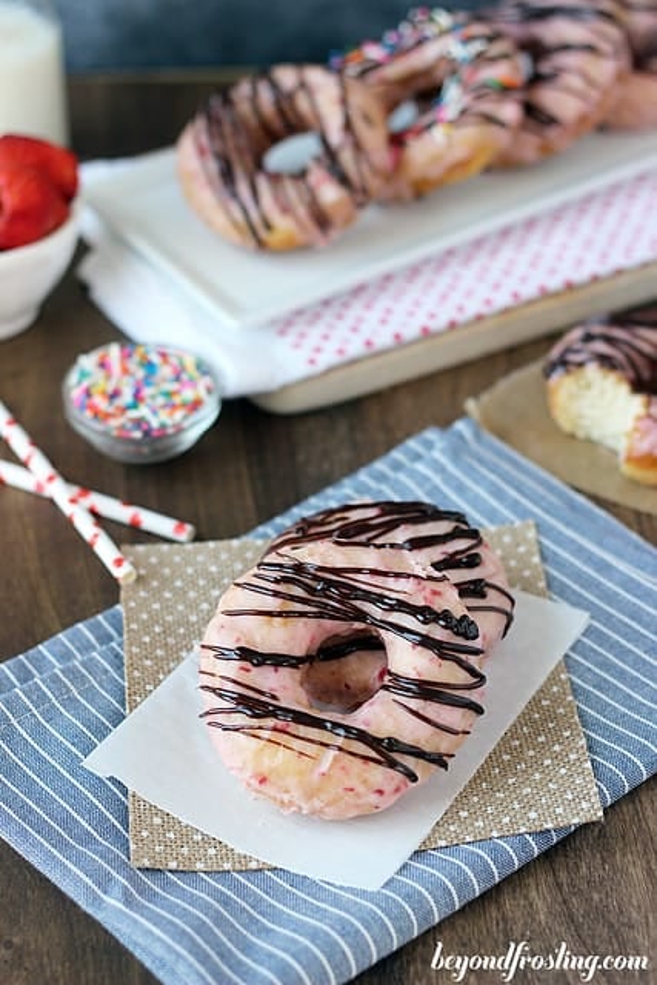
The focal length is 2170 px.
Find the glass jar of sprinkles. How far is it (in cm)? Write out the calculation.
Location: (140, 400)
Edge pixels: (63, 394), (220, 405)
Size in pixels = √((220 − 63)² + (405 − 394)²) = 157 px
Actual size ≈ 5.7 cm
Distance from the camera = focal length × actual size ÷ size in pixels = 2170 × 5.7 ÷ 157 = 78.8 cm
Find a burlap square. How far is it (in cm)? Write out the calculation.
Location: (477, 813)
Edge pixels: (126, 651), (593, 776)
Size in pixels = √((593 − 126)² + (776 − 651)²) = 483 px
Actual size ≈ 14.9 cm
Distance from the camera = focal length × actual size ÷ size in pixels = 2170 × 14.9 ÷ 483 = 66.9 cm
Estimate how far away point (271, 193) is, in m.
0.83
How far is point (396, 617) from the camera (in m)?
0.65
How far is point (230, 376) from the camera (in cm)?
80.4
